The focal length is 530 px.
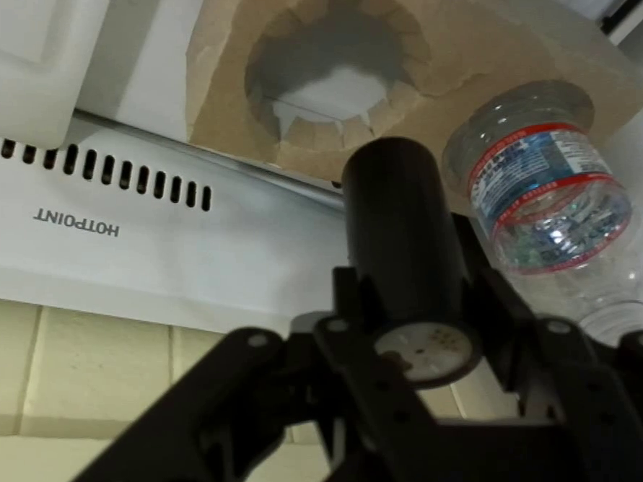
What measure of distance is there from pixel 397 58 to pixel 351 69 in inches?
2.50

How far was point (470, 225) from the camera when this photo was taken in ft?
1.666

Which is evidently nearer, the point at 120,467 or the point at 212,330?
the point at 120,467

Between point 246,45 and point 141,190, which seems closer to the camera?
point 246,45

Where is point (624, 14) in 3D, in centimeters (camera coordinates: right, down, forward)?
(20.2, -15.1, 35.7)

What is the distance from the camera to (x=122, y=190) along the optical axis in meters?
0.328

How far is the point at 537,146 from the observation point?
0.241 meters

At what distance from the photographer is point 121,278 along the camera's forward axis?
0.313 m

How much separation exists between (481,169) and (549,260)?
0.179ft

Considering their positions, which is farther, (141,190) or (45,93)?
(141,190)

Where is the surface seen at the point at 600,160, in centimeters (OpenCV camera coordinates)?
(12.3, -3.6, 23.6)

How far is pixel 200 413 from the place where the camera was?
0.094 metres

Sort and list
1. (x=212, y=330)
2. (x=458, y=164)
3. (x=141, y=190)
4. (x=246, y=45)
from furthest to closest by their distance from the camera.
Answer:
(x=212, y=330) > (x=141, y=190) > (x=458, y=164) > (x=246, y=45)

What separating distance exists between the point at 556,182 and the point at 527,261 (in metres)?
0.037

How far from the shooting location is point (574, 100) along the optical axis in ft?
0.868

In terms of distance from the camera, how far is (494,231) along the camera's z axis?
0.815 ft

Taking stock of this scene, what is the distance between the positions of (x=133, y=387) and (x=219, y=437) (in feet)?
0.847

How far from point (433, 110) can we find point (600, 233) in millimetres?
93

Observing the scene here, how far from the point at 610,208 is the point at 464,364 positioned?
115 mm

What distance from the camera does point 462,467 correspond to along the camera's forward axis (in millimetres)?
75

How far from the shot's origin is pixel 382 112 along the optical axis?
0.268 metres

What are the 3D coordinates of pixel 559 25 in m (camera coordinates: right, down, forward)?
(0.118, -0.107, 0.265)

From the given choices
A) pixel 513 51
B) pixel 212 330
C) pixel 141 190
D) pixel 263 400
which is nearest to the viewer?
pixel 263 400
